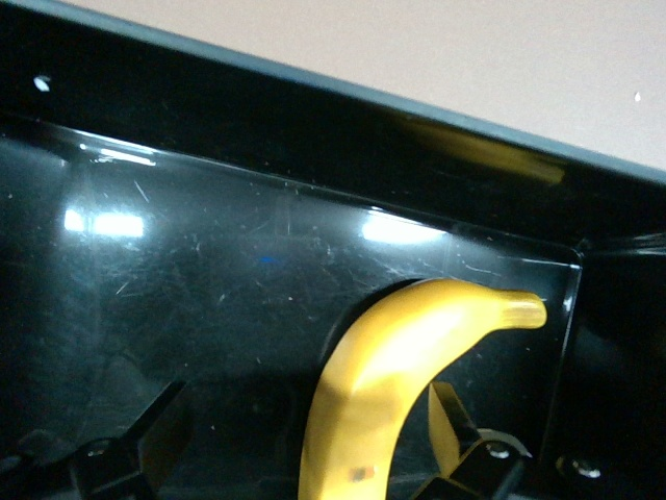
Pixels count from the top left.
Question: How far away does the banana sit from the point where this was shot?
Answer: The distance between the camera and the banana comes out to 16.4 cm.

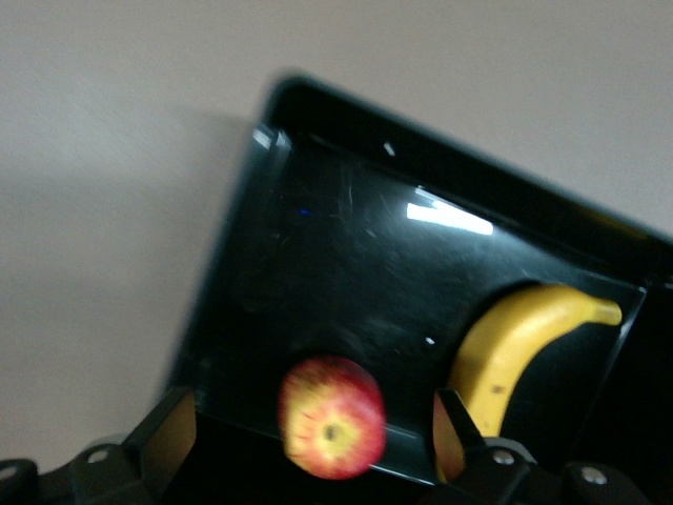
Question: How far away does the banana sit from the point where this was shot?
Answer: The distance between the camera and the banana comes out to 27.6 cm.

